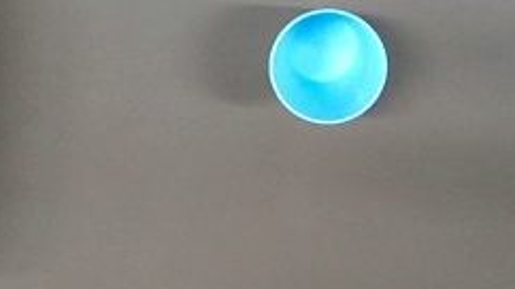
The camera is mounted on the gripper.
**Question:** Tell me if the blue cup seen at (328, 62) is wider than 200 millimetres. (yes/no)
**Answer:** No.

